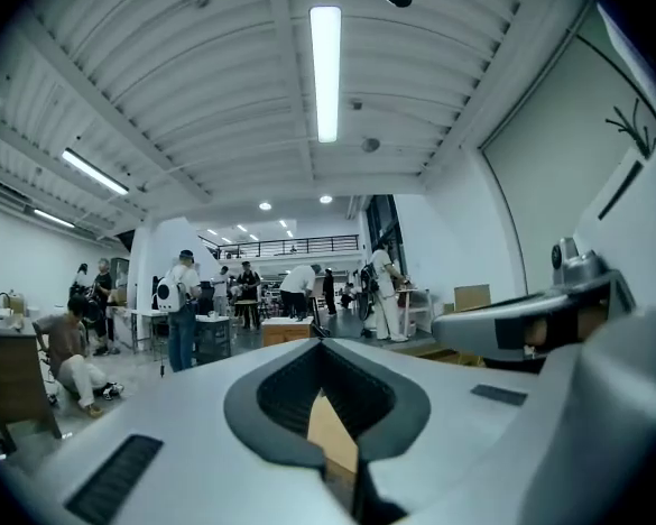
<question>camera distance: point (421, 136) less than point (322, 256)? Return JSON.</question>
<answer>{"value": true}</answer>
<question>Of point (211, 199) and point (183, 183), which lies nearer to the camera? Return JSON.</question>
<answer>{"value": "point (183, 183)"}</answer>
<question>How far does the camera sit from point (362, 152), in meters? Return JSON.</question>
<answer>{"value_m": 2.05}</answer>
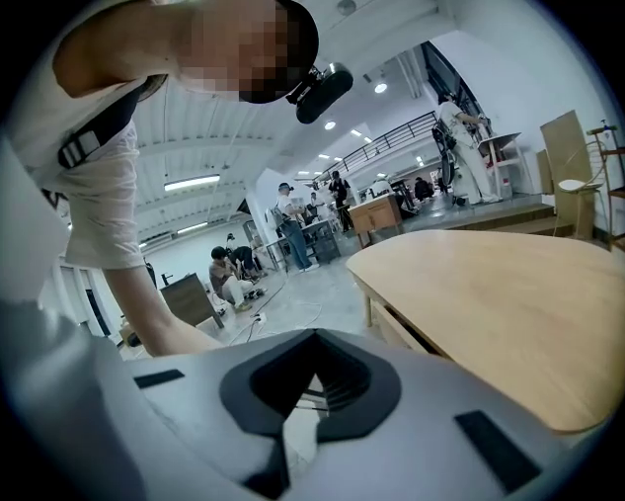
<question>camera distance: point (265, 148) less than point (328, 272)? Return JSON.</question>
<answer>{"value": false}</answer>
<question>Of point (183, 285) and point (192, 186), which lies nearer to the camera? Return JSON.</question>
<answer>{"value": "point (183, 285)"}</answer>
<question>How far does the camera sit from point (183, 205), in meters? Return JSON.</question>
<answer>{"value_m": 3.46}</answer>
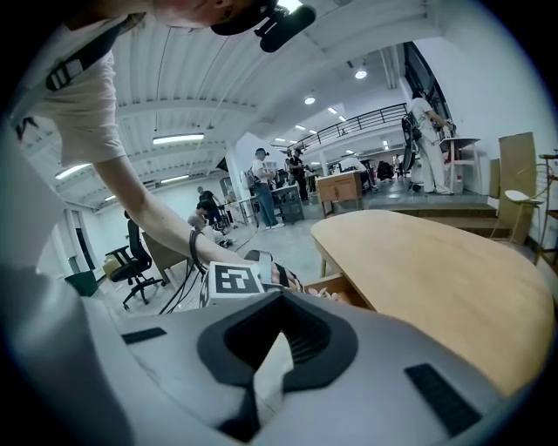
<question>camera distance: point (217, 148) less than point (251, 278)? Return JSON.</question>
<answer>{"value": false}</answer>
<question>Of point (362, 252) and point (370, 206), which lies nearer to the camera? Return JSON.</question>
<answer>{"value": "point (362, 252)"}</answer>
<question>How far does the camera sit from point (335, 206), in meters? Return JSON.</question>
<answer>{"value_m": 2.22}</answer>
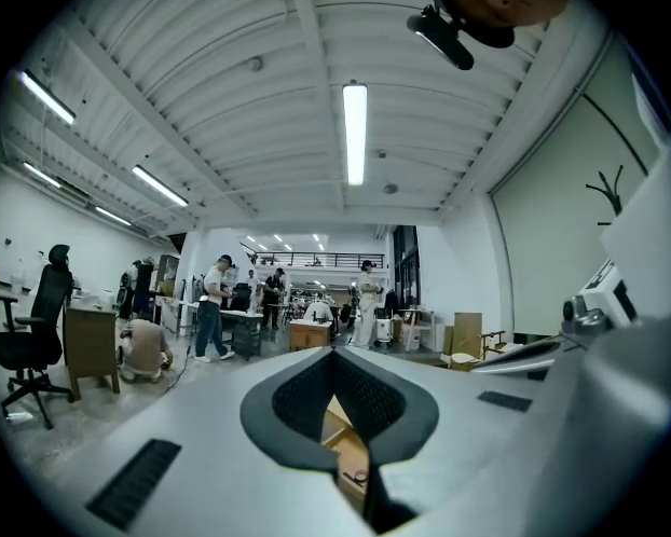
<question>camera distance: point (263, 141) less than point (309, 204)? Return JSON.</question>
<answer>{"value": true}</answer>
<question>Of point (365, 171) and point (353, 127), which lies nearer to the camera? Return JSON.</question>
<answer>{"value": "point (353, 127)"}</answer>
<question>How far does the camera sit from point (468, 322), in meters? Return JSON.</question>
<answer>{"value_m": 1.93}</answer>
